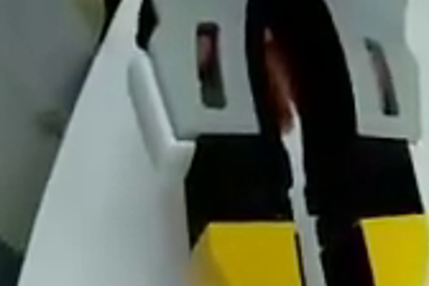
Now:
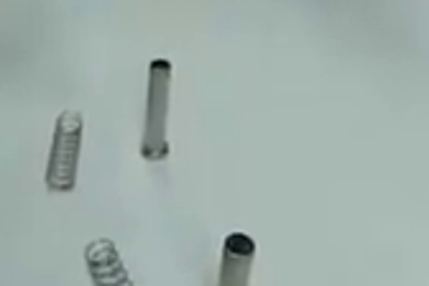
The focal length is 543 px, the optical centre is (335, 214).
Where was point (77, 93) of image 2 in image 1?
hidden
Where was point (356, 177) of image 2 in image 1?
out of view
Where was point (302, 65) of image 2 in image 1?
out of view
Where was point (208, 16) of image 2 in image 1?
out of view
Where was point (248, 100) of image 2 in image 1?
out of view
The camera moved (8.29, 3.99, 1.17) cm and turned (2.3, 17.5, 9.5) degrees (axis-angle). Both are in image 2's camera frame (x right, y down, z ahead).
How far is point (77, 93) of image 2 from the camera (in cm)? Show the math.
Same point in image 1: hidden, so can't triangulate
Depth by eye ≈ 32.0 cm
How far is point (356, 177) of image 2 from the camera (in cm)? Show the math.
Same point in image 1: out of view, so can't triangulate
Depth by eye ≈ 32.7 cm
